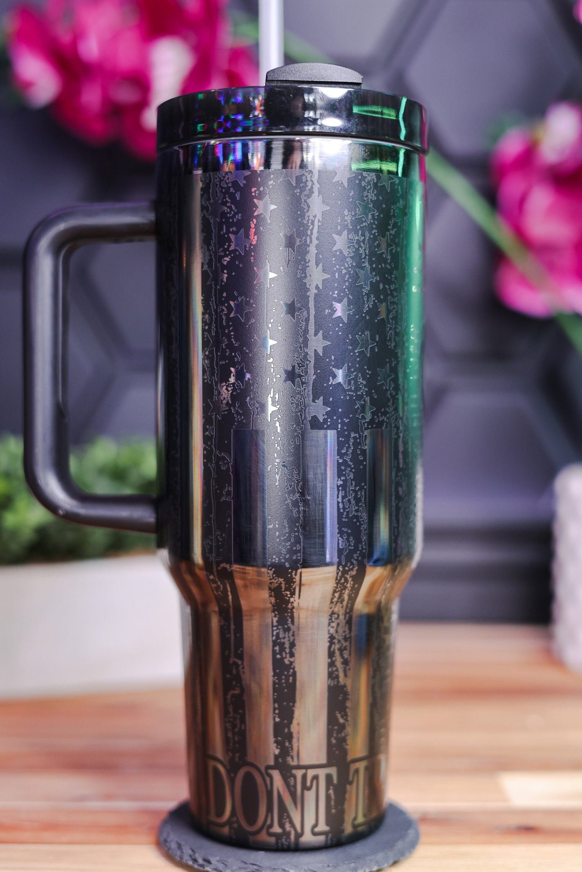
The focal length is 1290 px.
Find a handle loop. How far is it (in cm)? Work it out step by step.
Position in the image: (52, 363)
Edges: (68, 208), (68, 520)
Apparent size = 520 - 208 = 312 px
True size ≈ 11.6 cm
Depth = focal length * true size / apparent size = 1290 * 11.6 / 312 = 48.0 cm
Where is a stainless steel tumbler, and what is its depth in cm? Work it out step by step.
Position in the image: (270, 431)
Edges: (270, 77), (282, 846)
Apparent size = sqrt((282 - 270)^2 + (846 - 77)^2) = 769 px
True size ≈ 27.2 cm
Depth = focal length * true size / apparent size = 1290 * 27.2 / 769 = 45.6 cm
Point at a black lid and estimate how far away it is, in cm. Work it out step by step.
Position in the image: (294, 111)
Edges: (158, 113), (422, 108)
Apparent size = sqrt((422 - 158)^2 + (113 - 108)^2) = 264 px
True size ≈ 9.1 cm
Depth = focal length * true size / apparent size = 1290 * 9.1 / 264 = 44.5 cm
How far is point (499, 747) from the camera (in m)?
0.603
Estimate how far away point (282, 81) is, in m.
0.447
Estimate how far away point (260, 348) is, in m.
0.443
